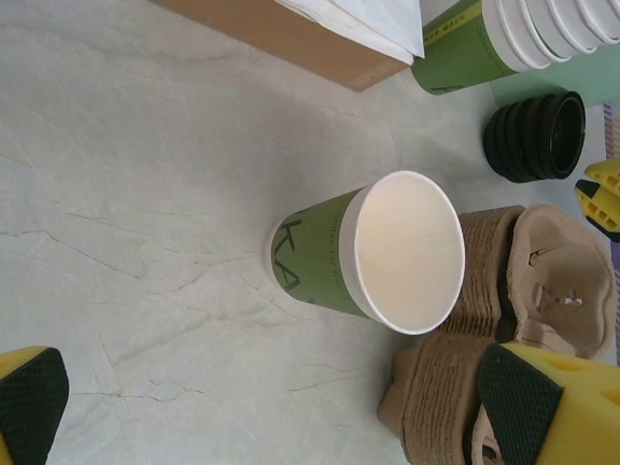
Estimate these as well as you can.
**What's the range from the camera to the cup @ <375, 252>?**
I'd estimate 29.4 cm.

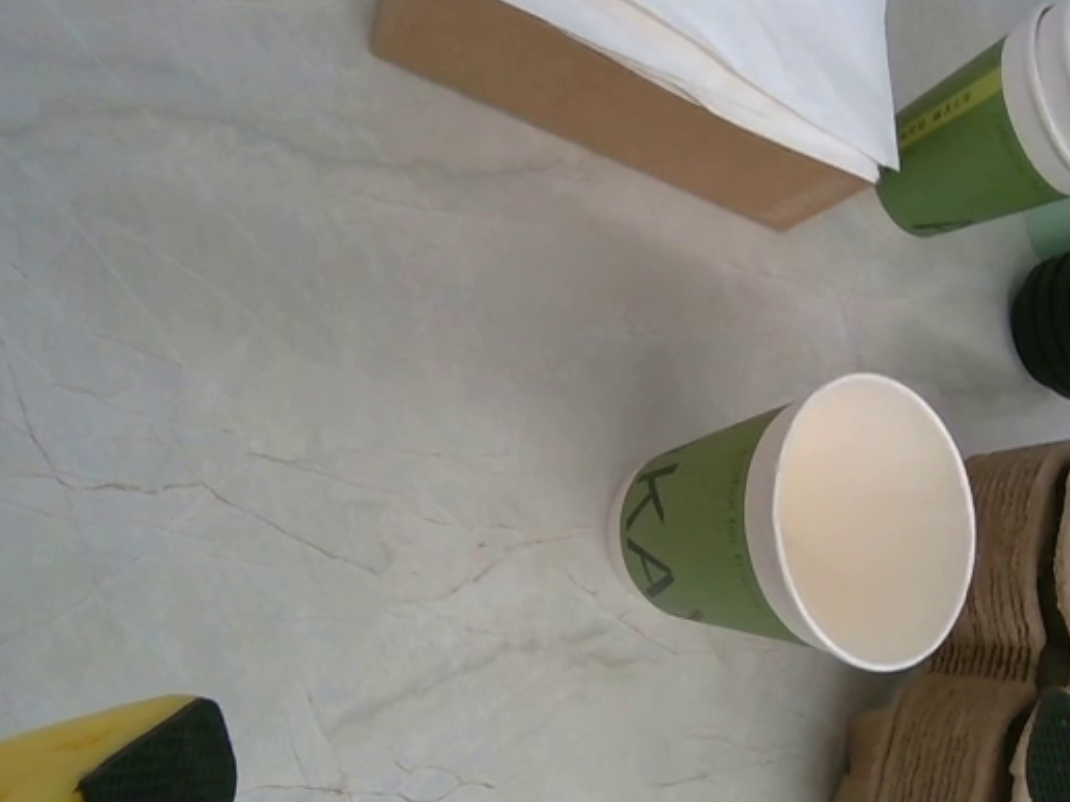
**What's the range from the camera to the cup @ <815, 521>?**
I'd estimate 30.4 cm.

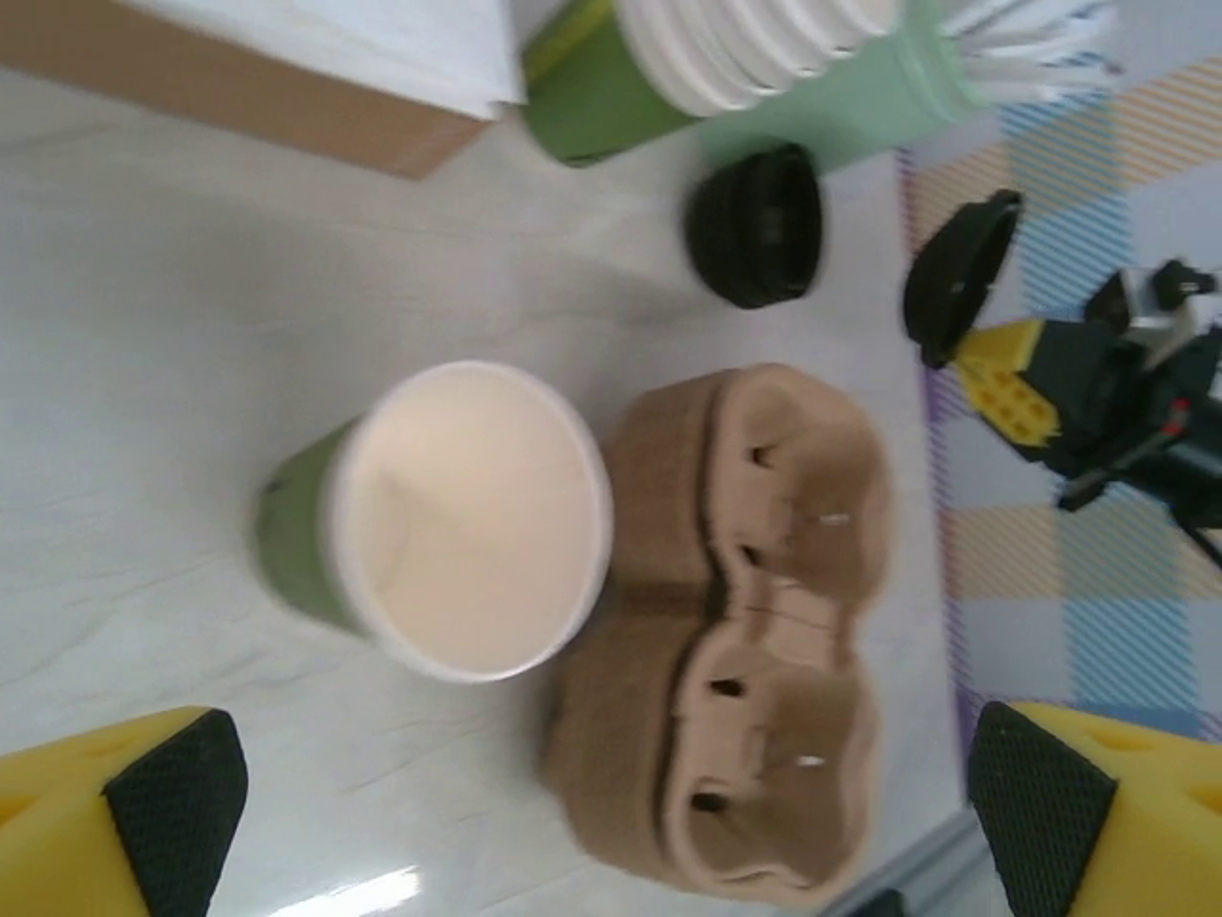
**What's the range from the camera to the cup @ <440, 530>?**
I'd estimate 30.0 cm.

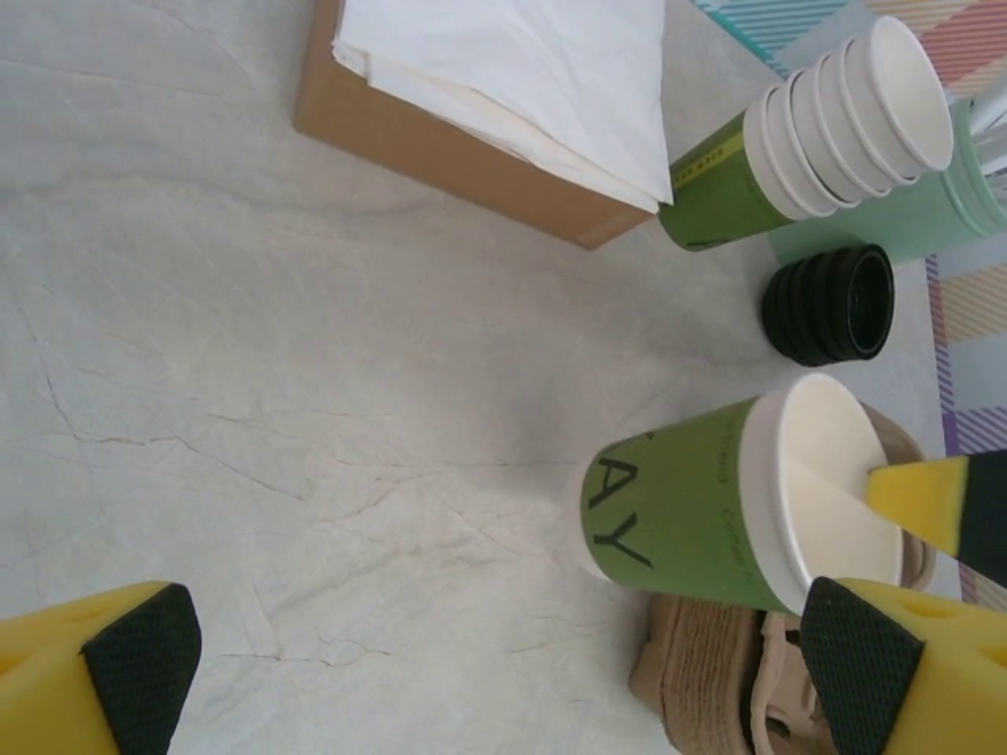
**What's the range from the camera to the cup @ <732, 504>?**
I'd estimate 20.3 cm.

